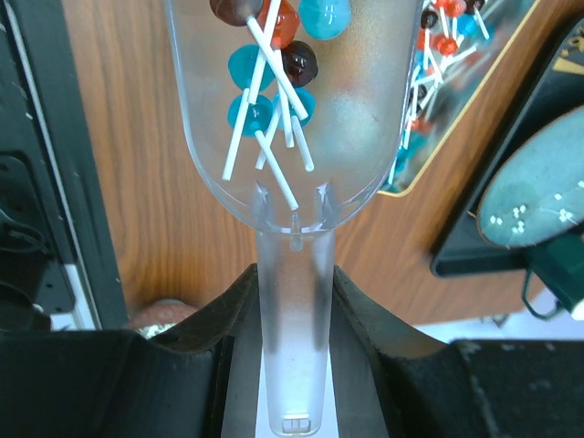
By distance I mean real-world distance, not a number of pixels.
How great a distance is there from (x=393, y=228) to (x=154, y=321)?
0.957ft

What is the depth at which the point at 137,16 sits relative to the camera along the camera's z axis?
0.770 feet

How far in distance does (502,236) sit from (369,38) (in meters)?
0.459

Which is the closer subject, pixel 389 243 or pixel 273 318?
pixel 273 318

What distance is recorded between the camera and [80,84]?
0.253 meters

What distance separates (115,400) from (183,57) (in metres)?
0.079

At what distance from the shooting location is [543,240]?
498mm

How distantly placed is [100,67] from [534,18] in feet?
1.140

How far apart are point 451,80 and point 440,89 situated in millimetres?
11

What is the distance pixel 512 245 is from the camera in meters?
0.479

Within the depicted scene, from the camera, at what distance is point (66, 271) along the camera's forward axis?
0.363m

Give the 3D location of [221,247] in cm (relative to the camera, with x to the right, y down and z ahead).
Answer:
(-8.6, 2.5, 39.5)

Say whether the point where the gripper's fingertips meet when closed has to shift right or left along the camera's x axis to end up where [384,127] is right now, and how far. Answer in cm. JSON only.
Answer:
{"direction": "right", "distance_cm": 2.4}

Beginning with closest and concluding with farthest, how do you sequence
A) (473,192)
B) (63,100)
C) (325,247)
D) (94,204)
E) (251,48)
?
(251,48) < (325,247) < (63,100) < (94,204) < (473,192)

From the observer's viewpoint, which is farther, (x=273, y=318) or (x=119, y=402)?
(x=273, y=318)

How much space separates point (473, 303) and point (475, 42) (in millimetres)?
478

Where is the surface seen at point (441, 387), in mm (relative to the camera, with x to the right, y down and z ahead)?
(15, 17, 37)

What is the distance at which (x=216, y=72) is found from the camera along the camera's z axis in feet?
0.289

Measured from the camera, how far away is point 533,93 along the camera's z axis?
32.2 centimetres

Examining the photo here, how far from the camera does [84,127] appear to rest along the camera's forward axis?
0.276 m

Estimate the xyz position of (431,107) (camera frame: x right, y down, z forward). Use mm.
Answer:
(116, -103, 314)

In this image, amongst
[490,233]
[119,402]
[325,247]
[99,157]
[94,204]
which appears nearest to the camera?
[119,402]

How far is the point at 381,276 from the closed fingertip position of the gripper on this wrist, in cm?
38.1

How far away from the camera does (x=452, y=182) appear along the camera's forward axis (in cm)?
41.1

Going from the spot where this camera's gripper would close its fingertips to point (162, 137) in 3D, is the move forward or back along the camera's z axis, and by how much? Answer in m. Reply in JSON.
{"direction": "forward", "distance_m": 0.145}

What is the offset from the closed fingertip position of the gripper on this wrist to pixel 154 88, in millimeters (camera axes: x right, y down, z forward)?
(-107, -120, 118)

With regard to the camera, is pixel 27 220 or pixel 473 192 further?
pixel 473 192
